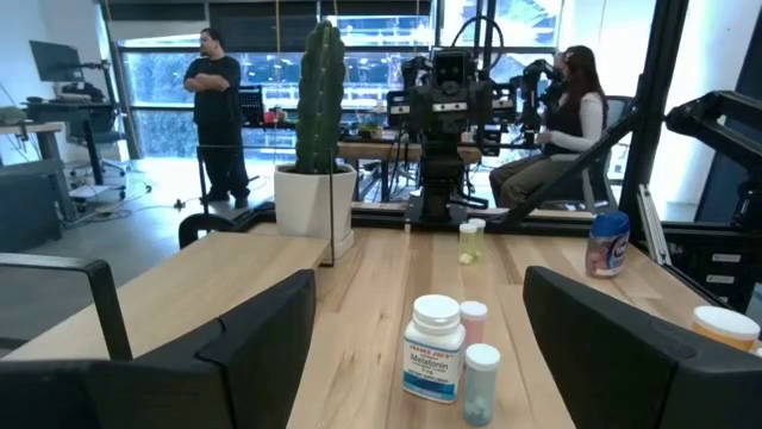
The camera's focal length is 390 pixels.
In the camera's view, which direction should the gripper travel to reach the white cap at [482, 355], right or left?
Right.

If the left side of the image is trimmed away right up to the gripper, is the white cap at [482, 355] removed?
No.

